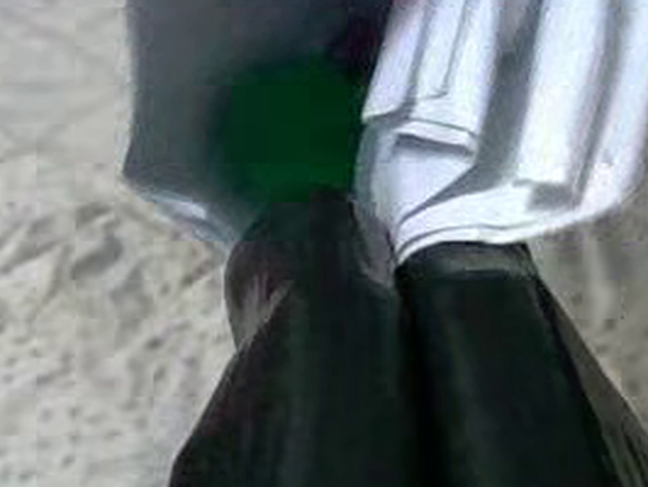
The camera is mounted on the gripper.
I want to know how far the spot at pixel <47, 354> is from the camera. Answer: Roughly 55 cm.
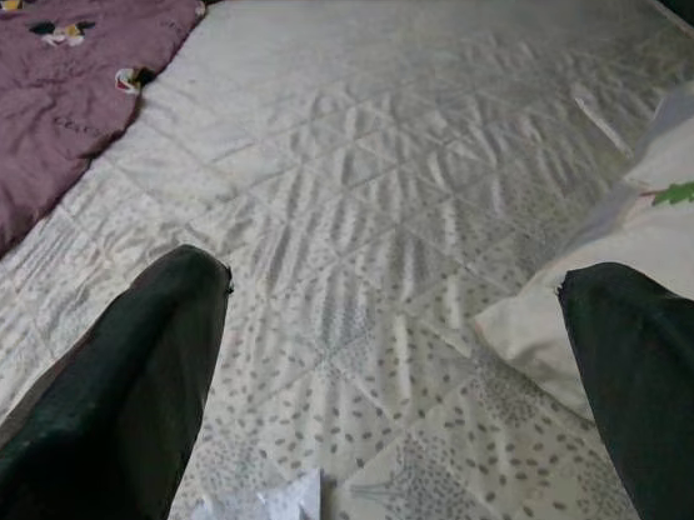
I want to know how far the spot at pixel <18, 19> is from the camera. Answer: Roughly 114 cm.
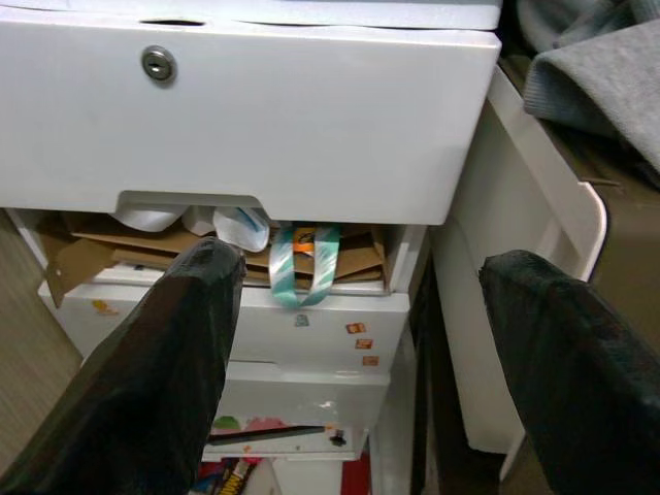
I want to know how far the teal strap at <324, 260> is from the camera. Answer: Roughly 40 cm.
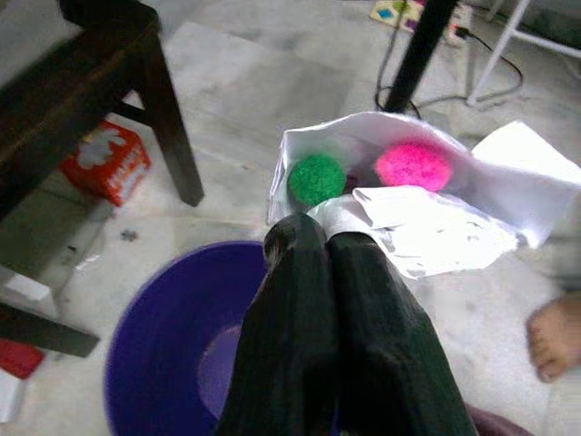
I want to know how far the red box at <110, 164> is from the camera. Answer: Roughly 72 cm.
